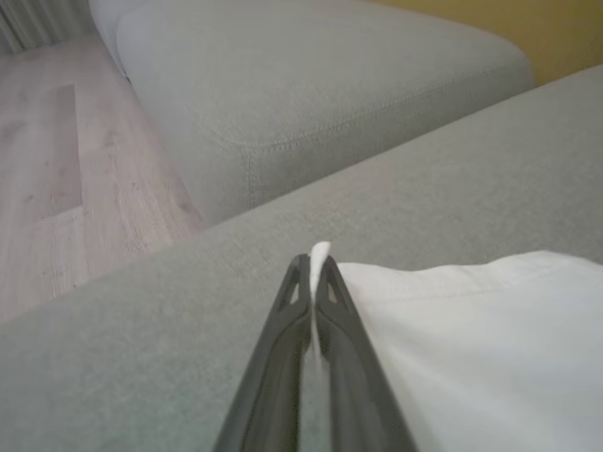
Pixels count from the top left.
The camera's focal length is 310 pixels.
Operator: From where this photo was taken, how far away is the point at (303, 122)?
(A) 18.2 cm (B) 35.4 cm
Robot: (B) 35.4 cm
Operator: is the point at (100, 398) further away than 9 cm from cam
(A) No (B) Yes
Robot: (B) Yes
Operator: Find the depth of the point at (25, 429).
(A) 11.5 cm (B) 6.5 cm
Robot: (A) 11.5 cm
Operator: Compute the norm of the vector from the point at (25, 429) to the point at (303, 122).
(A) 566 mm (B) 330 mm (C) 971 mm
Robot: (B) 330 mm
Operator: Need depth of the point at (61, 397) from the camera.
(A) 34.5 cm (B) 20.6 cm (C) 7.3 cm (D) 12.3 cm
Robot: (D) 12.3 cm
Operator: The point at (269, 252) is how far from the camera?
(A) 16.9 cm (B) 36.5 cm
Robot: (A) 16.9 cm
